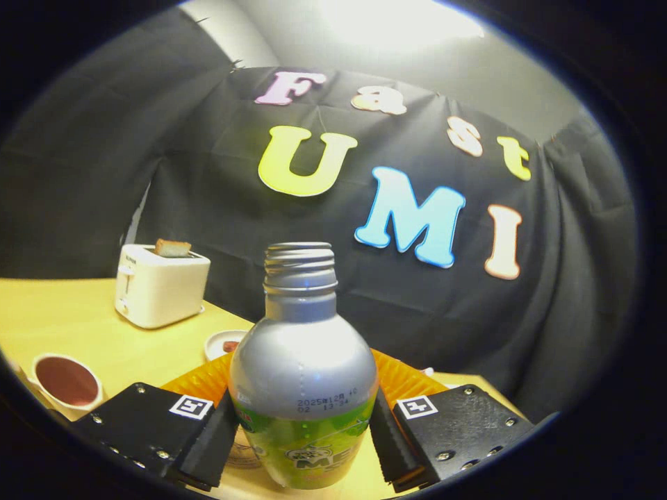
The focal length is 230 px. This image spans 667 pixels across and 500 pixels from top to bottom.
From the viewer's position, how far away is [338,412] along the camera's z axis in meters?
0.06

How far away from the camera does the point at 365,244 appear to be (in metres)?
0.67

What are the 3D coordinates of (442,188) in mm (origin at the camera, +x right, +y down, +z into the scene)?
(375, -240, 691)

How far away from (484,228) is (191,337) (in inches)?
35.84

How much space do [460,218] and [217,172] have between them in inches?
34.92

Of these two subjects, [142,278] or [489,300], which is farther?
[489,300]

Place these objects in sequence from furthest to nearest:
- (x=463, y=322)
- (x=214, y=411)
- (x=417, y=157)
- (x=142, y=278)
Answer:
(x=417, y=157), (x=463, y=322), (x=142, y=278), (x=214, y=411)

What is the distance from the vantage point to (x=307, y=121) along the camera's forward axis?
75.2 cm

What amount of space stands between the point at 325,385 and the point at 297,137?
85.7 centimetres

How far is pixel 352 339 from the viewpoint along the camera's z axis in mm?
86

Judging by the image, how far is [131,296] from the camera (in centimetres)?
28.7

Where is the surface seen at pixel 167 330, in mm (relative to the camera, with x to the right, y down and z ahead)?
(-323, 181, 335)

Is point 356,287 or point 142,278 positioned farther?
point 356,287

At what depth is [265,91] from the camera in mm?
804

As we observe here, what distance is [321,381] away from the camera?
2.63 inches

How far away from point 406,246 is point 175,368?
0.67 metres

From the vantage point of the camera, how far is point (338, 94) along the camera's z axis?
0.78 meters

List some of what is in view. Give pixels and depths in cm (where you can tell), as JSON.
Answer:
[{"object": "yellow table", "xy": [64, 319]}, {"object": "silver bottle", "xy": [301, 361], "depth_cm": 7.0}, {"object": "white cup", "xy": [67, 383]}, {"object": "small white dish", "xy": [217, 342], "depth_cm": 34.9}, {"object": "white toaster", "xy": [160, 286], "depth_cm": 32.8}, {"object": "orange fluted coaster", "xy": [406, 380]}]
